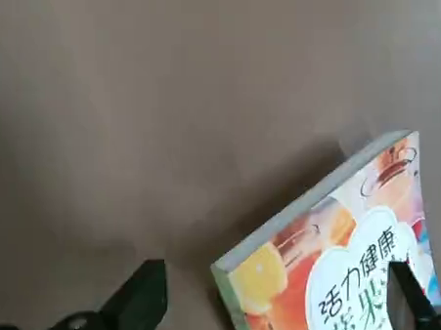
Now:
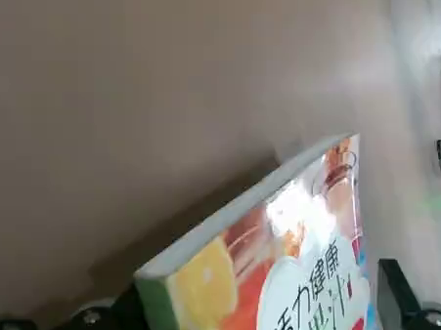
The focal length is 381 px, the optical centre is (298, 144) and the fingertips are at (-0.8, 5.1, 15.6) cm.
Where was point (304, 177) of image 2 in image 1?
[352, 182]
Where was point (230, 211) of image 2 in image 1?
[277, 221]
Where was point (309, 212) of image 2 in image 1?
[359, 209]
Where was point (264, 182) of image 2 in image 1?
[313, 190]
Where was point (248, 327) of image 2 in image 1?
[297, 300]
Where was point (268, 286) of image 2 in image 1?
[315, 270]
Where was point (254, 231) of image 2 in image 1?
[301, 233]
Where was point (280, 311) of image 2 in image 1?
[328, 288]
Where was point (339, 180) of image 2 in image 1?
[396, 174]
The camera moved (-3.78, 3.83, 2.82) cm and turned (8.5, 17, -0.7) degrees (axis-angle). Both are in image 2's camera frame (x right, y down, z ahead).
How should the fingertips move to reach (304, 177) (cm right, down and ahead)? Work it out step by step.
Match in image 1: (352, 182)
Lens distortion: small
Corrected for the turn = (352, 182) rotated by (-8.5, -17, 0.7) degrees = (237, 241)
Shift in x = 237 - 304 = -67 px
Pixels from centre = 237 - 298 = -61 px
Depth = (focal length * move right - pixels from centre * move ahead) / shift = (381 * (-3.78) - (-61) * 2.82) / (-67) = (-1440.18 - (-172.02)) / (-67) = -1268.16 / (-67) = 18.9 cm
Right of the camera = (x - centre x) * depth / focal length = (304 - 298) * 18.9 / 381 = 0.3 cm
Down from the camera = (y - centre y) * depth / focal length = (177 - 144) * 18.9 / 381 = 1.6 cm
From the fingertips = (right, down, depth) - fingertips = (0.3, 1.6, 18.9) - (-0.8, 5.1, 15.6) = (1.1, -3.5, 3.3) cm
Would closing now pinch that exact spot? no
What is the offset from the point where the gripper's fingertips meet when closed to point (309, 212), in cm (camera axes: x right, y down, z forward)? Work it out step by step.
Match in image 1: (359, 209)
Lens distortion: small
Corrected for the turn = (359, 209) rotated by (-8.5, -17, 0.7) degrees = (244, 269)
Shift in x = 244 - 309 = -65 px
Pixels from centre = 244 - 298 = -54 px
Depth = (focal length * move right - pixels from centre * move ahead) / shift = (381 * (-3.78) - (-54) * 2.82) / (-65) = (-1440.18 - (-152.28)) / (-65) = -1287.9 / (-65) = 19.8 cm
Right of the camera = (x - centre x) * depth / focal length = (309 - 298) * 19.8 / 381 = 0.6 cm
Down from the camera = (y - centre y) * depth / focal length = (212 - 144) * 19.8 / 381 = 3.5 cm
From the fingertips = (right, down, depth) - fingertips = (0.6, 3.5, 19.8) - (-0.8, 5.1, 15.6) = (1.4, -1.6, 4.2) cm
Would closing now pinch that exact spot? no
